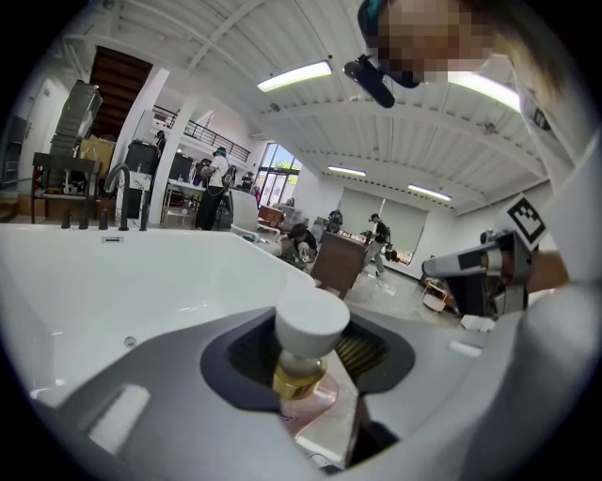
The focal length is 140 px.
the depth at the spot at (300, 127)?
About 109.7 in.
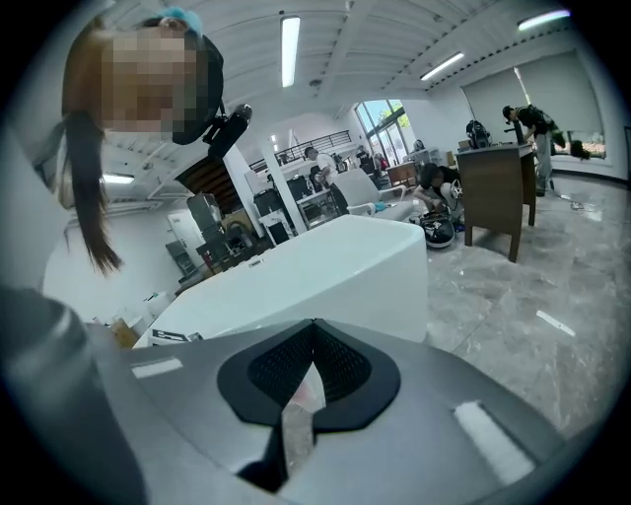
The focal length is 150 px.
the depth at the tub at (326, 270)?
About 40.1 in.
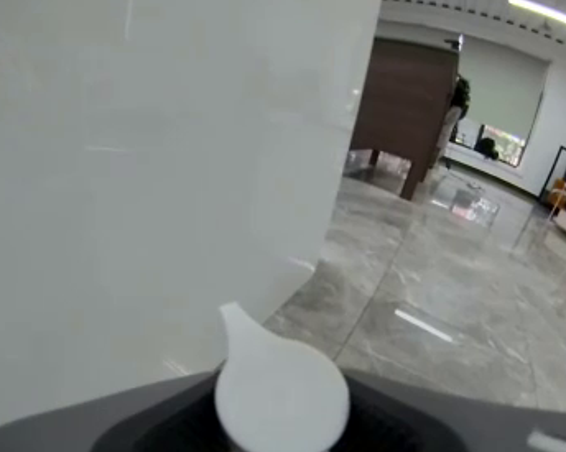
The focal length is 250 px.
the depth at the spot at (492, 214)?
About 56.5 in.
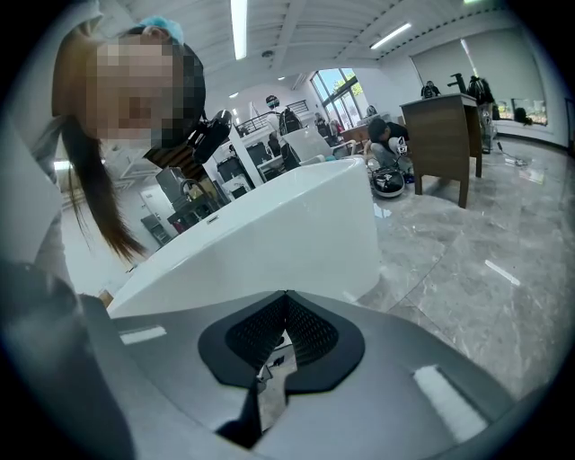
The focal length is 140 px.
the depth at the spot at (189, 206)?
About 92.9 in.
